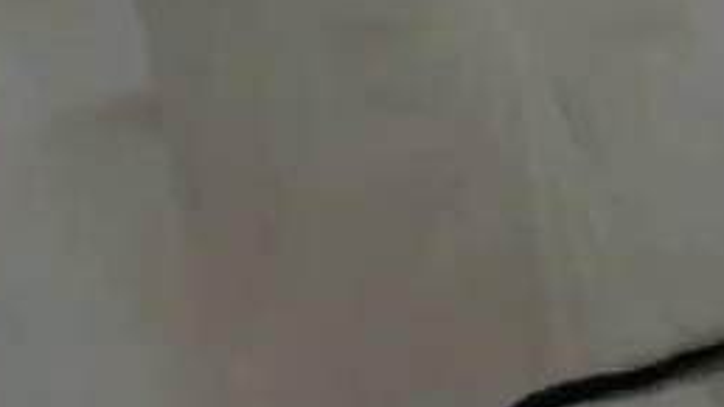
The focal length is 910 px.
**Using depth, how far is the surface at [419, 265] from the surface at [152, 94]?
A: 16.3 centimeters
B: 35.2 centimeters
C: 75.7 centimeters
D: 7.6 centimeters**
D

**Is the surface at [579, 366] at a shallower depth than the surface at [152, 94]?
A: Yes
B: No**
A

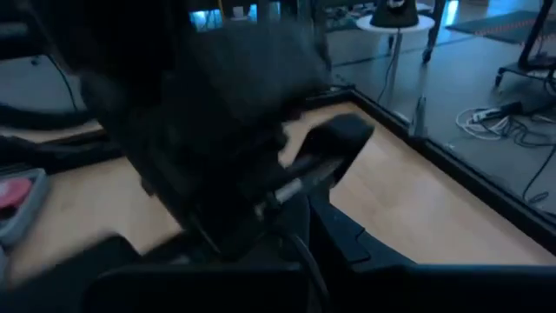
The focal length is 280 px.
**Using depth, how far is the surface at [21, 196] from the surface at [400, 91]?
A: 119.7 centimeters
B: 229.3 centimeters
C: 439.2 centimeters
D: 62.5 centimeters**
B

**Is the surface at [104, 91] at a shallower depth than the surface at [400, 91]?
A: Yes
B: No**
A

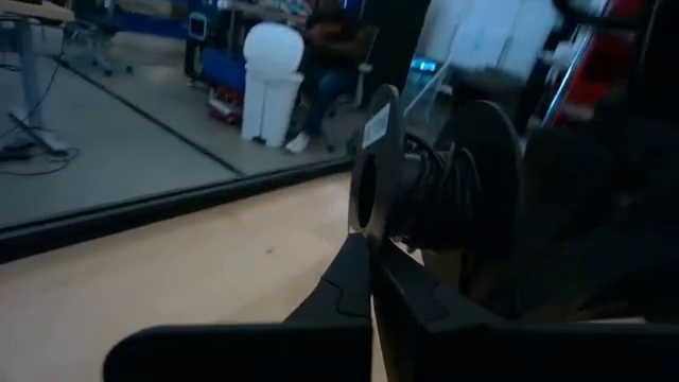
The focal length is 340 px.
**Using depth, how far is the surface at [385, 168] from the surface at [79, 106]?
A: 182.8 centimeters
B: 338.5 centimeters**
B

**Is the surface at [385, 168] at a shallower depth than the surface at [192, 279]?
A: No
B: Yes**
B

